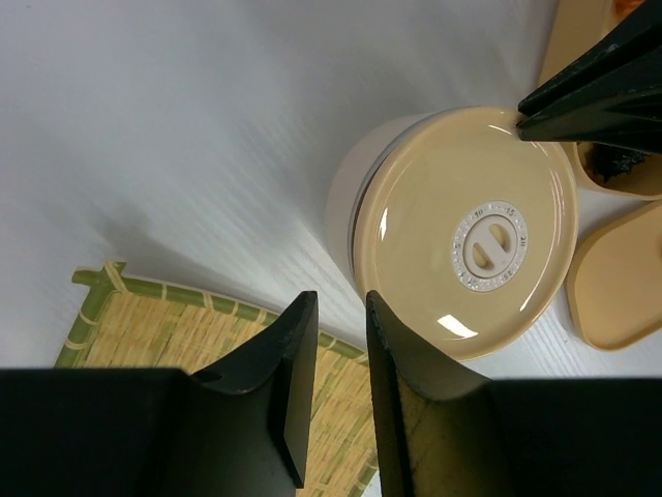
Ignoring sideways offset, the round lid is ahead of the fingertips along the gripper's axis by 3.9 cm.
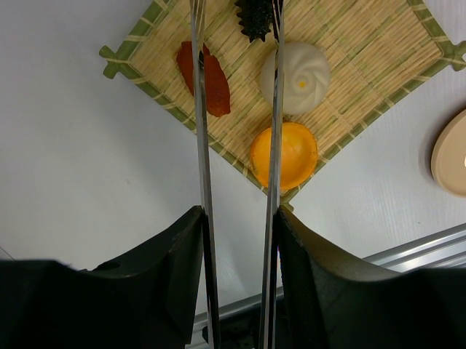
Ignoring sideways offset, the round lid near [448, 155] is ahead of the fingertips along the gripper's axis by 13.0 cm.
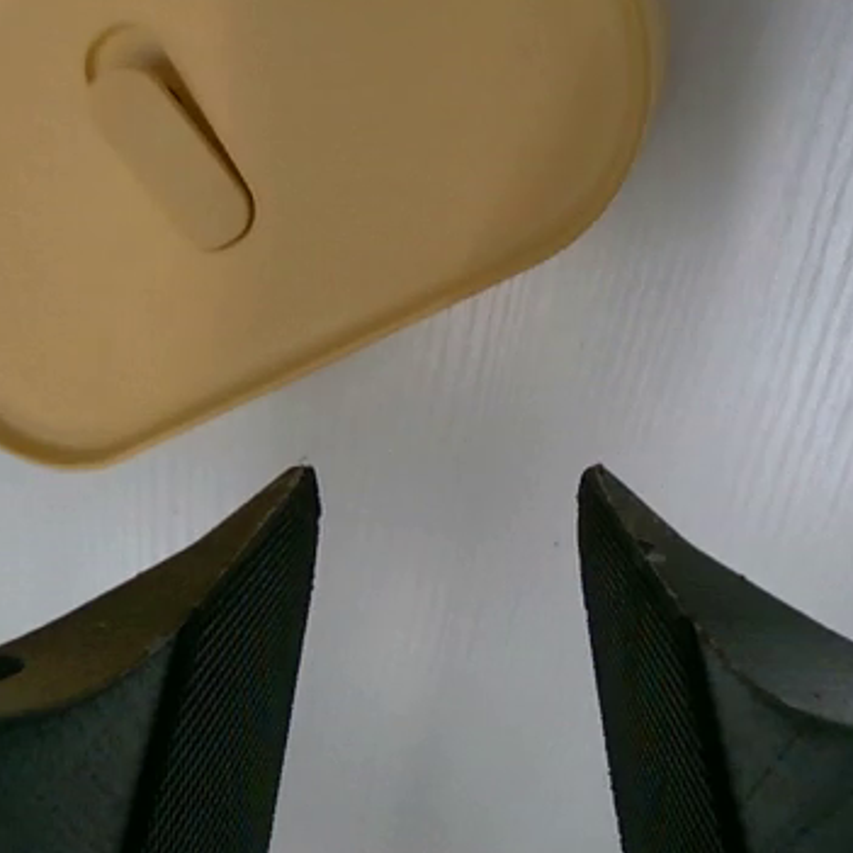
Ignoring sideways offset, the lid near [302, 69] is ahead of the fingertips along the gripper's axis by 6.6 cm.
